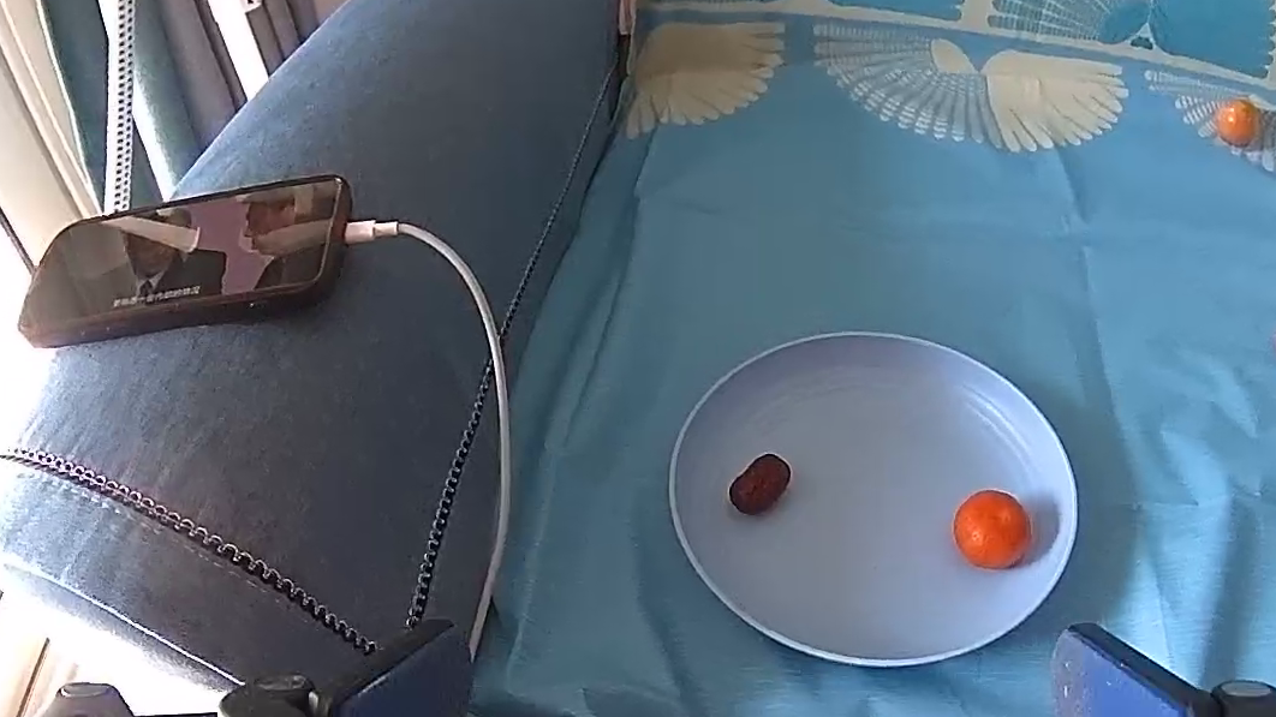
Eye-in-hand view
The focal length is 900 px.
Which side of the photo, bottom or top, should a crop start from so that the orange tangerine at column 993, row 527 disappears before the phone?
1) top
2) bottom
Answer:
2
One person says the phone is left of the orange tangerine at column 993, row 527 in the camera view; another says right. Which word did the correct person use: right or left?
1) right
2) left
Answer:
2
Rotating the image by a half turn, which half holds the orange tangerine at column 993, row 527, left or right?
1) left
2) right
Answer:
1
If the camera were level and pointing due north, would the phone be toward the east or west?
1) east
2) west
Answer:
2
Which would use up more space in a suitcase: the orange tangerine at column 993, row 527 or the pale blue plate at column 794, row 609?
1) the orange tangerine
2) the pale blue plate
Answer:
2
